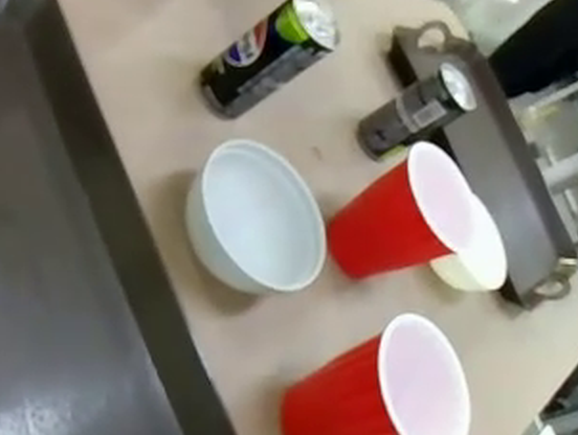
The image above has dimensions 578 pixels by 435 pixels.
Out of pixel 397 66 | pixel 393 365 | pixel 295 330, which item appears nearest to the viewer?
pixel 393 365

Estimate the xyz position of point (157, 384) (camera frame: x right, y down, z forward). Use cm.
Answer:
(-8.0, 10.0, 40.8)

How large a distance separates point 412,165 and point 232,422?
0.242 m

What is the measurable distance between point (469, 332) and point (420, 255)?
0.210m

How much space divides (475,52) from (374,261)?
0.574 m

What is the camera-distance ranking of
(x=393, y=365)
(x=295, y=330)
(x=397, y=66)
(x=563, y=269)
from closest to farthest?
1. (x=393, y=365)
2. (x=295, y=330)
3. (x=397, y=66)
4. (x=563, y=269)

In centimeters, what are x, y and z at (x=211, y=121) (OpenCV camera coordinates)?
(-6.2, -7.8, 55.3)

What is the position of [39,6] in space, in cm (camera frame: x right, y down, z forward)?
(-17.0, -14.9, 44.5)

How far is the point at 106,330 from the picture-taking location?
0.397 m

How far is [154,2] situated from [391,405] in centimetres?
37.9

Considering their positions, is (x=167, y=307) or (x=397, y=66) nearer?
(x=167, y=307)

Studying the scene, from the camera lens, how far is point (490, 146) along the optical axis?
988 millimetres

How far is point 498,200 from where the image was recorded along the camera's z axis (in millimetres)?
923

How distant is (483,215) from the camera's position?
2.472 feet

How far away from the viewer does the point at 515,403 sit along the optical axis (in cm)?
74.1

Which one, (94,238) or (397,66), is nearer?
(94,238)

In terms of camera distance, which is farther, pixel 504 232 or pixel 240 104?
pixel 504 232

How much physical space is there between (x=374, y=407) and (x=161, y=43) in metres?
0.333

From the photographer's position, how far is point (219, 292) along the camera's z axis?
0.482 metres

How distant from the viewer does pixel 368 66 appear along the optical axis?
2.624 ft

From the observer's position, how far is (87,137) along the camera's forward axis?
0.431 m

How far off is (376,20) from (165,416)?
636mm

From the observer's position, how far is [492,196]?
915 millimetres
